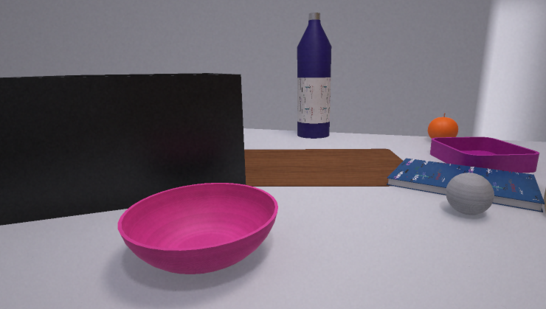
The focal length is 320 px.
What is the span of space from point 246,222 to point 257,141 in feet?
1.531

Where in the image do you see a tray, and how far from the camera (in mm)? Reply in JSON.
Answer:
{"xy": [485, 148], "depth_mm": 658}

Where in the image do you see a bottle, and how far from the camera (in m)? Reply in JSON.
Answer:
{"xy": [313, 81], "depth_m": 0.792}

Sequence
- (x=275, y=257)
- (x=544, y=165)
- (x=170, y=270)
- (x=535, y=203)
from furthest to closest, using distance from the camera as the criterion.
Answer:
(x=544, y=165)
(x=535, y=203)
(x=275, y=257)
(x=170, y=270)

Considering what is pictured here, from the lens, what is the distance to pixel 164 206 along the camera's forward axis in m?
0.350

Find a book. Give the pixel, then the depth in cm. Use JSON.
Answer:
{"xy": [440, 175], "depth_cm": 48.7}

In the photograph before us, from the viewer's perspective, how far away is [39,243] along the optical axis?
34.5 cm

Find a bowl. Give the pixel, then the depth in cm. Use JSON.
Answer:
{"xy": [198, 226], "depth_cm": 35.6}

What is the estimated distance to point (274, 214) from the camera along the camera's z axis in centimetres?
29.2

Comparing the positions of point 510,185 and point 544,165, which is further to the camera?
point 544,165

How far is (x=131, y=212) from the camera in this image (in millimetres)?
312

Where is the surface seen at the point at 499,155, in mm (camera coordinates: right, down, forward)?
(378, 2, 519)

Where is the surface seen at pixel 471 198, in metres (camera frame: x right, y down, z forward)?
(0.228, 0.050, 0.358)

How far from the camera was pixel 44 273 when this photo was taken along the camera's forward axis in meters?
0.293

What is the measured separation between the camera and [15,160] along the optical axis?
0.378m

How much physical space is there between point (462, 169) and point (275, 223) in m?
0.344

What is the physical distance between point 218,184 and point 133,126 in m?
0.135

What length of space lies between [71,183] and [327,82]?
0.601m

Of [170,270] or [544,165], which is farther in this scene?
[544,165]

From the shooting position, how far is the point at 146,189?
42.8 centimetres

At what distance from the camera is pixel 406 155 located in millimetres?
652
